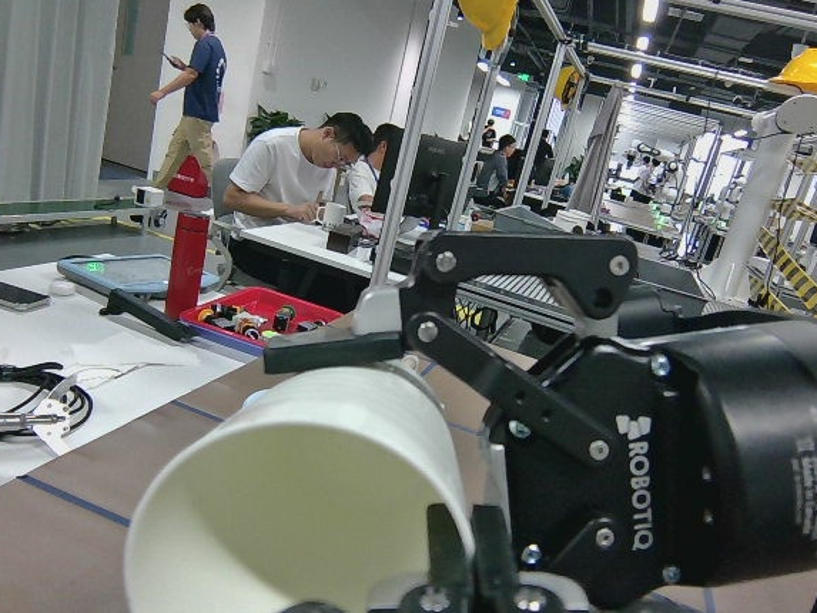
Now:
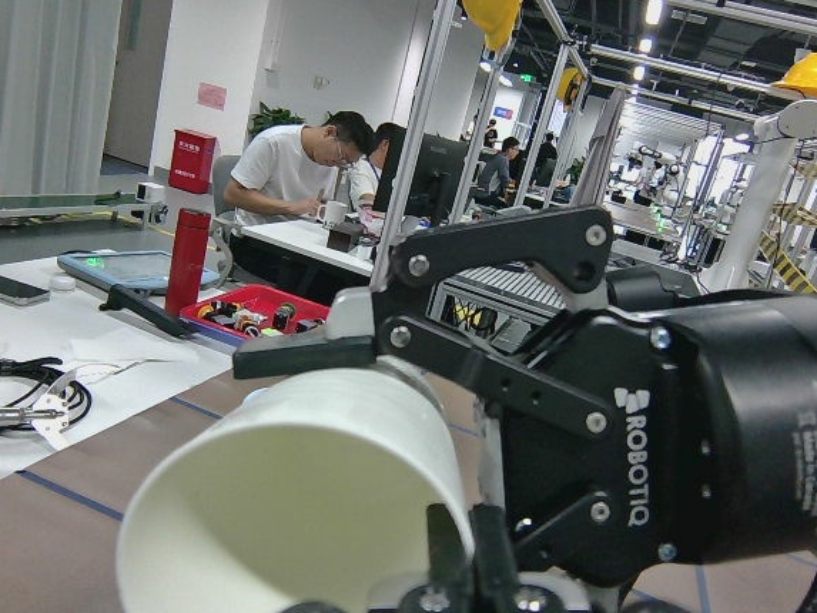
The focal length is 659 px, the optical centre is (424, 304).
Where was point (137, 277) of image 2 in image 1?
[137, 281]
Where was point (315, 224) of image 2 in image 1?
[314, 226]
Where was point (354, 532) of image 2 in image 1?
[351, 532]
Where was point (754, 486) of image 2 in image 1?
moved
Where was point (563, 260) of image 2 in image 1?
moved
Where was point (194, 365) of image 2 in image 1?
[195, 368]
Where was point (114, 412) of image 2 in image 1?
[115, 416]
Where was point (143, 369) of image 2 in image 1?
[143, 373]
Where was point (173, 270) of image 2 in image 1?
[172, 273]
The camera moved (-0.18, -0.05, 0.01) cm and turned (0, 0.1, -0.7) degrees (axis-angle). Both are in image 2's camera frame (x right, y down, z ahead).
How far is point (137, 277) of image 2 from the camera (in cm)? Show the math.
In image 1: (137, 281)
Lens distortion: small
With the camera's turn undone = (137, 281) rotated by (0, -0.1, 0.7) degrees = (136, 277)
Disparity in x = 136 − 137 = -1 px, too small to triangulate
Estimated depth ≈ 141.2 cm
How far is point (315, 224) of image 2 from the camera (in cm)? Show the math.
In image 1: (314, 226)
Lens distortion: small
With the camera's turn undone = (314, 226) rotated by (0, -0.1, 0.7) degrees = (314, 225)
Disparity in x = 314 − 315 = -1 px, too small to triangulate
Estimated depth ≈ 247.9 cm
